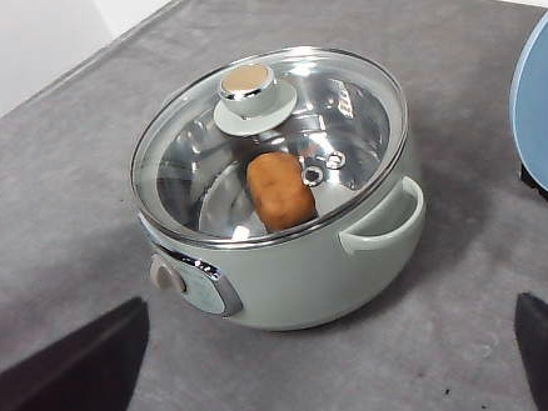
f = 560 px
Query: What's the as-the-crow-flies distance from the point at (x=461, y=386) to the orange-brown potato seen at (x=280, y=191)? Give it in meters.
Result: 0.211 m
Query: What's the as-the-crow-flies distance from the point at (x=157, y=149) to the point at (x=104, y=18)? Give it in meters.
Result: 1.258 m
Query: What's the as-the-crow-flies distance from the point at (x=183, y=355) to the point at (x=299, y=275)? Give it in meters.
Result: 0.164 m
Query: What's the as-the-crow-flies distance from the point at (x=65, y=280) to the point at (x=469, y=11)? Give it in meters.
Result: 0.612 m
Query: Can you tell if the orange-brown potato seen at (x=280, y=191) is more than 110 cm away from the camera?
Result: No
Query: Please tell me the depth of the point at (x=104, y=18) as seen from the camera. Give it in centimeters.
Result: 163.0 cm
